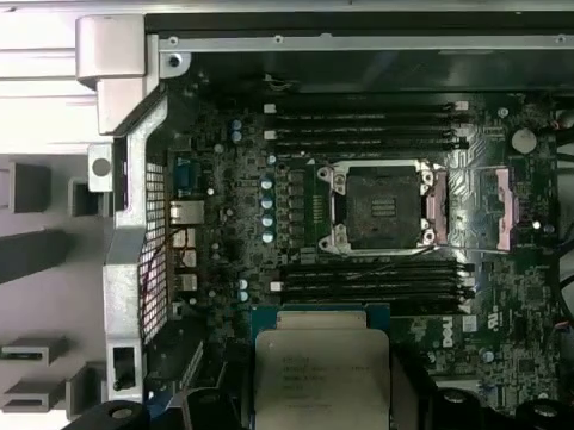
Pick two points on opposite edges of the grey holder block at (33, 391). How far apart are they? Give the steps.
Actual size ≈ 2.4 cm
Edges: (33, 380), (33, 411)
Apparent size = 411 - 380 = 31 px
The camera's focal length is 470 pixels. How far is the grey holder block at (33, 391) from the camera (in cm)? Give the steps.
Distance from the camera = focal length · actual size / apparent size = 470 · 2.4 / 31 = 36.4 cm
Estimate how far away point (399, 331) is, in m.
0.377
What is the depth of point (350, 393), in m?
0.150
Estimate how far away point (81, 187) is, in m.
0.355
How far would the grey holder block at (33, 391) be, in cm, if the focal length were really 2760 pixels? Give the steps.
Distance from the camera = focal length · actual size / apparent size = 2760 · 2.4 / 31 = 213.7 cm
